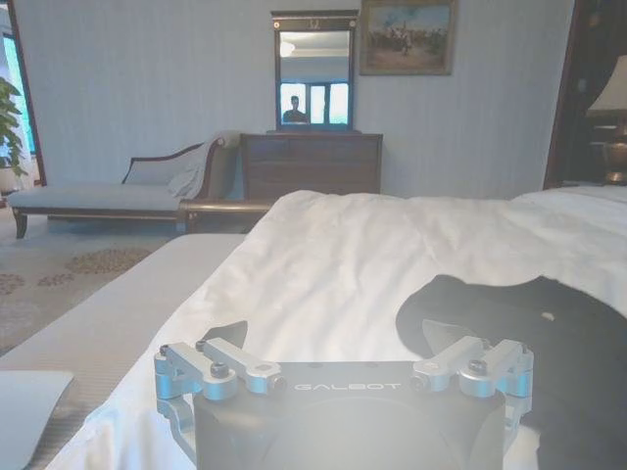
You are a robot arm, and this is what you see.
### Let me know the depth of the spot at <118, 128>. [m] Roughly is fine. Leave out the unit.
3.6

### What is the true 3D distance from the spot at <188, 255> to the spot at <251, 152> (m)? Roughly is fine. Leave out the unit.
1.9

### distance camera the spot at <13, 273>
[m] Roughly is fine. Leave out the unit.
2.5

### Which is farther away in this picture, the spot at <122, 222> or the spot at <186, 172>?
spot at <122, 222>

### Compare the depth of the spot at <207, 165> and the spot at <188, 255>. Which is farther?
spot at <207, 165>

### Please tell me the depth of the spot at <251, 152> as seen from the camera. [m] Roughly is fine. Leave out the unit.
3.2

